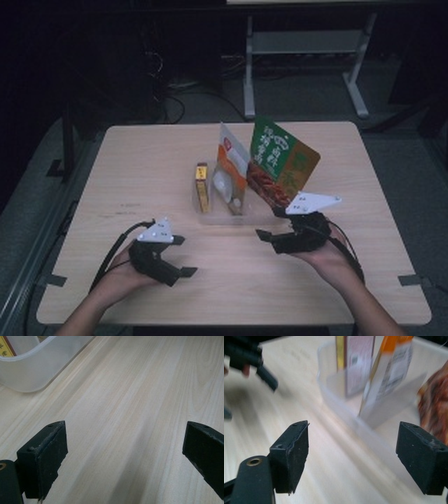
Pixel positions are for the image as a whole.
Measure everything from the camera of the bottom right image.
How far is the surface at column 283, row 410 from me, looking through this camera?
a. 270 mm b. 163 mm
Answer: a
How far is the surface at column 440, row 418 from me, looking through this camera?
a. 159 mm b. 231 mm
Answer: a
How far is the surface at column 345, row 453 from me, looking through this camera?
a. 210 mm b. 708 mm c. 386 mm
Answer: a
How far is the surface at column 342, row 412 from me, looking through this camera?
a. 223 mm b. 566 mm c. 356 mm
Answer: a
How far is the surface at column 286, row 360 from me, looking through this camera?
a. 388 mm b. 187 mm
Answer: a
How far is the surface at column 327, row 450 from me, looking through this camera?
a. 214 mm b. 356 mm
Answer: a
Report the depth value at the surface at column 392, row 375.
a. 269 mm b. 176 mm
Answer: b
